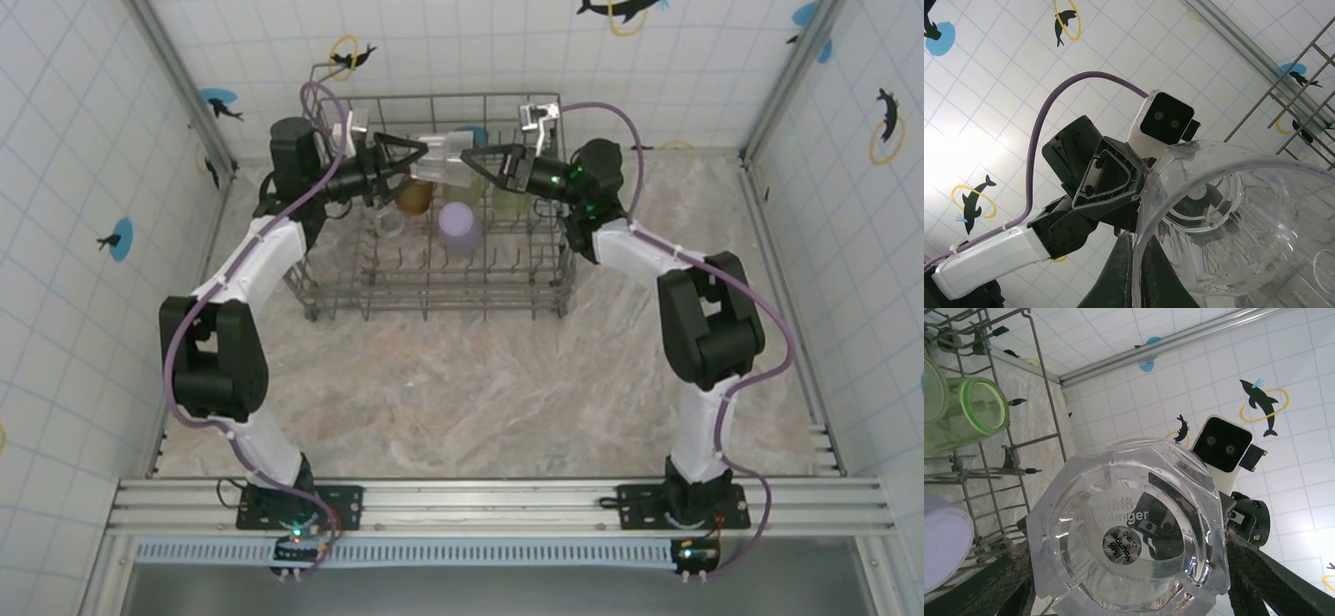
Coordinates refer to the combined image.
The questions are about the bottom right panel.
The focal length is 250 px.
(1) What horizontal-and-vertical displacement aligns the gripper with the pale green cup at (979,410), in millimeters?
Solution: Left: 159 millimeters, up: 1 millimeter
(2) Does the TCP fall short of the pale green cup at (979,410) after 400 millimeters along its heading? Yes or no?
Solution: No
